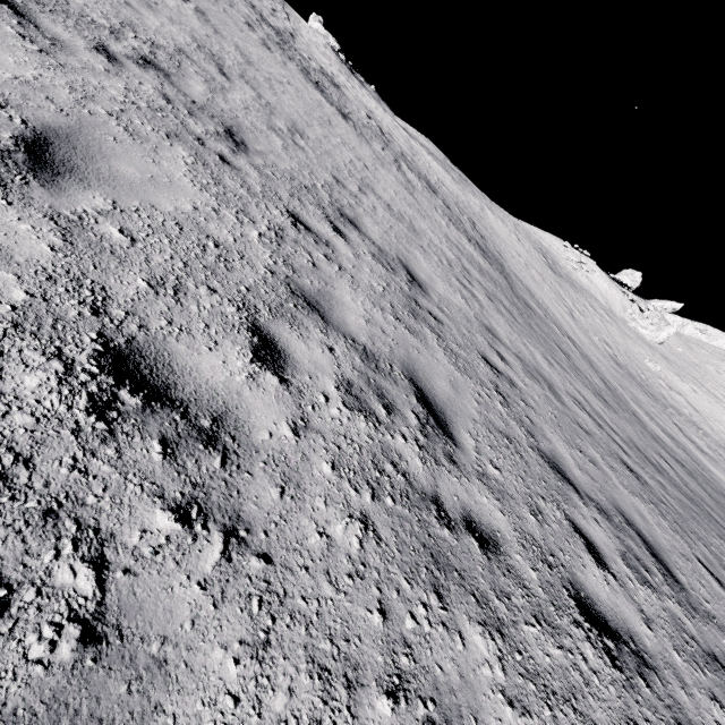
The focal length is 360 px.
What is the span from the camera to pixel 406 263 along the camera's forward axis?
25.9ft

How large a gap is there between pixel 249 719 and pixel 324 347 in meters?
2.63

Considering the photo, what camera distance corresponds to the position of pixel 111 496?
1595mm

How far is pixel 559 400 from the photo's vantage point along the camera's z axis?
8.02 metres

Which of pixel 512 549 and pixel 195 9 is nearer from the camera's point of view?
pixel 512 549

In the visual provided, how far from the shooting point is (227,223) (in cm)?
405

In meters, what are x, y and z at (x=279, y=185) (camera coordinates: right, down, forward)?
(-1.41, -3.00, 6.14)

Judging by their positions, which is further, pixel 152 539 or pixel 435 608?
pixel 435 608

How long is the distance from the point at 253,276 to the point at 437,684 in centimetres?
341

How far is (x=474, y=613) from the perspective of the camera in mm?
2381

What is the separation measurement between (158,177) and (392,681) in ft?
15.3

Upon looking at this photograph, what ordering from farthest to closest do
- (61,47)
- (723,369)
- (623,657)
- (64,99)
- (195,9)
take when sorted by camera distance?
(723,369) → (195,9) → (61,47) → (64,99) → (623,657)

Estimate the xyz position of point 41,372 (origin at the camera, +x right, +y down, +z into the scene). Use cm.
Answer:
(-158, 5, 178)

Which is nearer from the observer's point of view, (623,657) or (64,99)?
(623,657)

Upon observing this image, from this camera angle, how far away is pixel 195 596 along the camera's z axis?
153cm

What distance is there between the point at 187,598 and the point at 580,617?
126 inches

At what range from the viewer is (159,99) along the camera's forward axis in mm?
5395

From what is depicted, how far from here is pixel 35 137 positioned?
301cm

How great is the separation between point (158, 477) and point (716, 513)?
14892 mm

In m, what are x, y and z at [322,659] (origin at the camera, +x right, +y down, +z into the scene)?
(-0.18, 1.35, 1.65)

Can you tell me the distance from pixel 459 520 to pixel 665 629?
9.64ft

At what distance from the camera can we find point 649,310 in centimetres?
4497

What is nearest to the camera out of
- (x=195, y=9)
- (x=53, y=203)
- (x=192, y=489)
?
(x=192, y=489)
